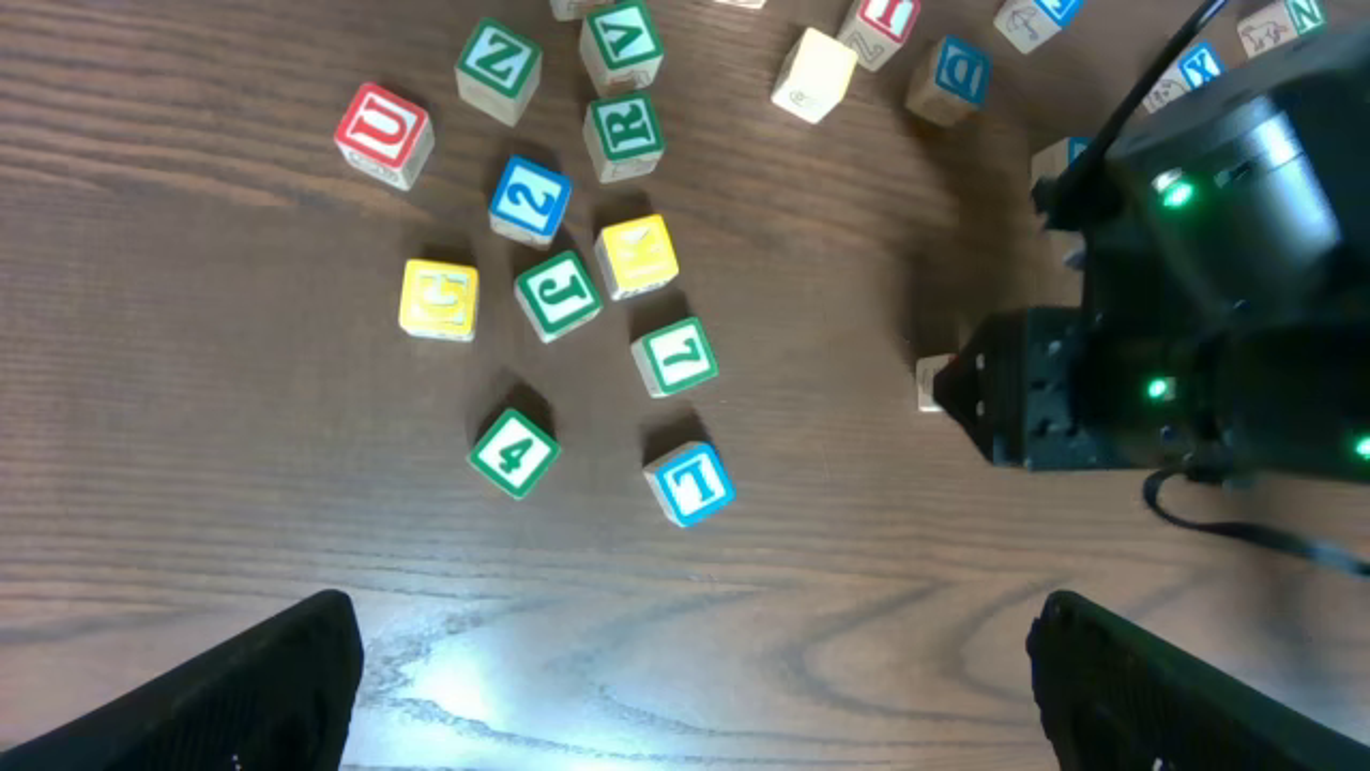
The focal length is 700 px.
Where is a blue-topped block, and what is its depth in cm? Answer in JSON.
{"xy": [536, 189], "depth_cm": 31.5}
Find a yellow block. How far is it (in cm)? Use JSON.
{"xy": [439, 300], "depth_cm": 30.2}
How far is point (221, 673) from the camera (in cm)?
7.4
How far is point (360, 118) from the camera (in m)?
0.298
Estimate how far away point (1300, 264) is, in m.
0.173
